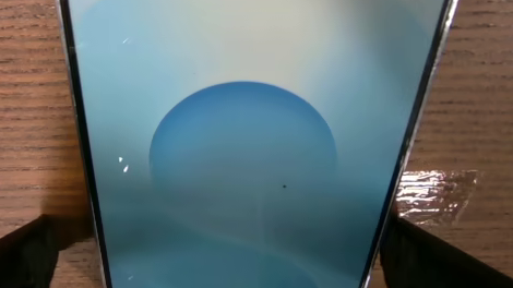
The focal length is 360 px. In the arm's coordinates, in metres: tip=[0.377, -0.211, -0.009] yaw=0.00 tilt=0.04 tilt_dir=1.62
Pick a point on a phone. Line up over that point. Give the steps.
Phone: at (252, 38)
Spot straight below the gripper: (219, 236)
Error right in the image: about 0.006 m
Error up in the image: about 0.056 m
Image right, in the arm's axes = (cos(yaw), sin(yaw)) = (cos(0.00), sin(0.00)) = (1.000, 0.000)
Image up, in the arm's axes = (-sin(yaw), cos(yaw)) = (0.000, 1.000)
Move = error right * image right + error up * image up = 0.006 * (1.000, 0.000) + 0.056 * (0.000, 1.000) = (0.006, 0.056) m
Target = tip + move = (0.377, -0.211) + (0.006, 0.056) = (0.383, -0.155) m
Length of the move = sqrt(0.006^2 + 0.056^2) = 0.056 m
Lined up already (within 0.02 m)? 0.056 >= 0.02, so no
